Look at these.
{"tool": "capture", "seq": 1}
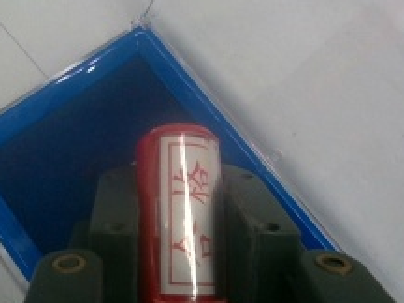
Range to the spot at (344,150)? Close to 6.6 in.
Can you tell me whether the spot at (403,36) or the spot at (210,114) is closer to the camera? The spot at (210,114), it seems.
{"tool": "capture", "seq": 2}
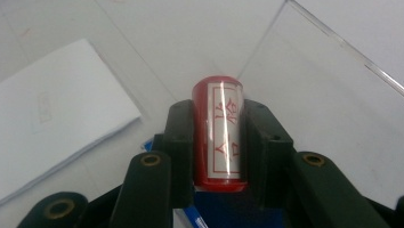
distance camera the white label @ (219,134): Roughly 3.6 in.
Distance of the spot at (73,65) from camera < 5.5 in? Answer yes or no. no
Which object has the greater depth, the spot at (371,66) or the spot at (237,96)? I think the spot at (371,66).
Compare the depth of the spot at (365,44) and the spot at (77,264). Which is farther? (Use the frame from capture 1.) Farther: the spot at (365,44)
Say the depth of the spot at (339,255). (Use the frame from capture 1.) It's 3.0 in away.
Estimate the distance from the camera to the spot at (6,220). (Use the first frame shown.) 4.6 in.
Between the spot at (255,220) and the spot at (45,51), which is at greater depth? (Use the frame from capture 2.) I think the spot at (45,51).
